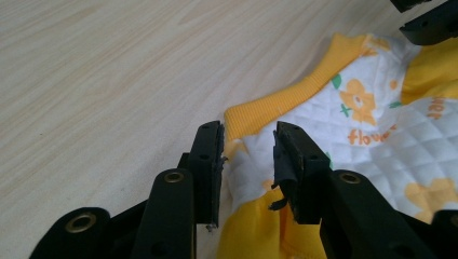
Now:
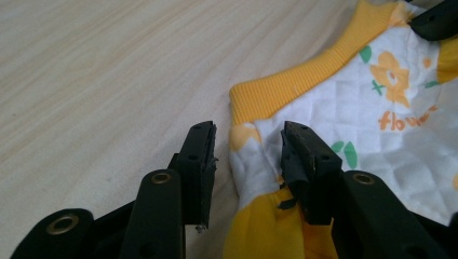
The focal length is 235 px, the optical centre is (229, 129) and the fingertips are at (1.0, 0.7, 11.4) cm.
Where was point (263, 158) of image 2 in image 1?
[251, 167]
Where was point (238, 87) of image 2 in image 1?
[231, 109]
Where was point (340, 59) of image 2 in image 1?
[317, 85]
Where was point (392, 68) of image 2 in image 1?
[358, 93]
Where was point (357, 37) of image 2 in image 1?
[330, 65]
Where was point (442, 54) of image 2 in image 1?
[406, 78]
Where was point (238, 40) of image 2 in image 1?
[231, 67]
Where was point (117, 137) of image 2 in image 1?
[129, 153]
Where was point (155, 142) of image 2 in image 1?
[161, 158]
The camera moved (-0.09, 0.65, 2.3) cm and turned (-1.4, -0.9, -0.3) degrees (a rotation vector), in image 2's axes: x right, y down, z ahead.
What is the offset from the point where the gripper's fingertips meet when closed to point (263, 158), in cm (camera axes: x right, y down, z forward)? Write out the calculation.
Match in image 1: (251, 167)
Lens distortion: small
Without the rotation = (251, 167) rotated by (1.4, 0.9, 0.3) degrees = (254, 161)
Shift in x = 254 - 263 = -9 px, too small to triangulate
Depth by eye ~ 8.7 cm
Right of the camera = (x - centre x) * depth / focal length = (263 - 229) * 8.7 / 235 = 1.3 cm
Down from the camera = (y - centre y) * depth / focal length = (158 - 129) * 8.7 / 235 = 1.1 cm
From the fingertips = (right, down, depth) - fingertips = (1.3, 1.1, 8.7) - (1.0, 0.7, 11.4) = (0.3, 0.4, -2.7) cm
Is that point where the fingertips would close? maybe
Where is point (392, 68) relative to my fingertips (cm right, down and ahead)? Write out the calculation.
Match in image 1: (358, 93)
Lens distortion: small
Without the rotation = (358, 93) rotated by (1.4, 0.9, 0.3) degrees = (364, 87)
Shift in x = 364 - 392 = -28 px
Pixels from centre = 364 - 229 = 135 px
Depth = (focal length * move right - pixels from centre * move ahead) / shift = (235 * (-0.09) - 135 * 2.3) / (-28) = (-21.15 - 310.5) / (-28) = -331.65 / (-28) = 11.8 cm
Right of the camera = (x - centre x) * depth / focal length = (392 - 229) * 11.8 / 235 = 8.2 cm
Down from the camera = (y - centre y) * depth / focal length = (68 - 129) * 11.8 / 235 = -3.1 cm
From the fingertips = (right, down, depth) - fingertips = (8.2, -3.1, 11.8) - (1.0, 0.7, 11.4) = (7.2, -3.8, 0.4) cm
Is that point where the fingertips would close? no
